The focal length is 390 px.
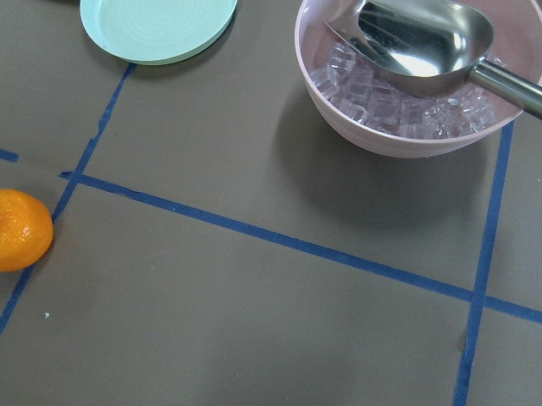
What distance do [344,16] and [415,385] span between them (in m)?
0.333

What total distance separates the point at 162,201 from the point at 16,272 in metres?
0.154

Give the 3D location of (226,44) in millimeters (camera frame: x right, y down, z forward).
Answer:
(-51, -177, 439)

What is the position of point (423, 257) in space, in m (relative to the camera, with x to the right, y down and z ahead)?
(0.135, 0.050, 0.352)

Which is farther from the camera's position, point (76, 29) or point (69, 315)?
point (76, 29)

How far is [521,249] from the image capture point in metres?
0.348

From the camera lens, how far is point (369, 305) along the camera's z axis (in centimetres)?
34.3

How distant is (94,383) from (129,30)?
374mm

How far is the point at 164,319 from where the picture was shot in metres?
0.353

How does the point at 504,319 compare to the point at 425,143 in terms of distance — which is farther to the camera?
the point at 504,319

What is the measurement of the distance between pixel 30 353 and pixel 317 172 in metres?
0.312

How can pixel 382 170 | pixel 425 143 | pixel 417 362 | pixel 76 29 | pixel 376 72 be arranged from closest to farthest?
pixel 425 143, pixel 417 362, pixel 376 72, pixel 382 170, pixel 76 29

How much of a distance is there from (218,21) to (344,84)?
18.2cm

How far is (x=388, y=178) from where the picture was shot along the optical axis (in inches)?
14.83

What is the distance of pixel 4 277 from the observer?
1.232ft

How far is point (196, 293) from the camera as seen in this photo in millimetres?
357

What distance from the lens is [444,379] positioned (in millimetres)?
321

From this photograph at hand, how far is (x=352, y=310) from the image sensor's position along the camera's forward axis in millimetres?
343

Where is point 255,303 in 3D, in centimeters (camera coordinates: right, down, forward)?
(-1.5, 9.1, 35.1)

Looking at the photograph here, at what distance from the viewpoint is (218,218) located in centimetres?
37.8

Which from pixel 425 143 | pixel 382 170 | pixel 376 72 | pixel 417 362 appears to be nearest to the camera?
pixel 425 143

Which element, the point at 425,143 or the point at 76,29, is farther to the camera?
the point at 76,29

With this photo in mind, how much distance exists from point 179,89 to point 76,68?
12.8 centimetres
